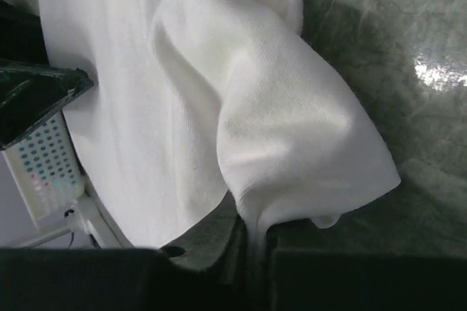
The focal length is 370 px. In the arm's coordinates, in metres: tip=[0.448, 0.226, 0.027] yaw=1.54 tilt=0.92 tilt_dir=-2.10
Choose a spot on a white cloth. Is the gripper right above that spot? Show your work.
White cloth: at (212, 100)
Spot straight below the gripper: (283, 171)
Offset right in the picture ≈ -0.019 m
Offset up in the picture ≈ 0.031 m
Picture right, in the arm's axes = (cos(yaw), sin(yaw)) = (cos(1.54), sin(1.54)) = (0.031, 1.000)
Picture up, in the arm's axes = (-sin(yaw), cos(yaw)) = (-1.000, 0.031)
Move = offset right × picture right + offset up × picture up = -0.019 × (0.031, 1.000) + 0.031 × (-1.000, 0.031) = (-0.032, -0.018) m
Target = tip + move = (0.448, 0.226) + (-0.032, -0.018) = (0.416, 0.208) m
Length of the move = √((-0.032)² + (-0.018)²) = 0.037 m
Lined up (within 0.02 m)? 0.037 ≥ 0.02, so no
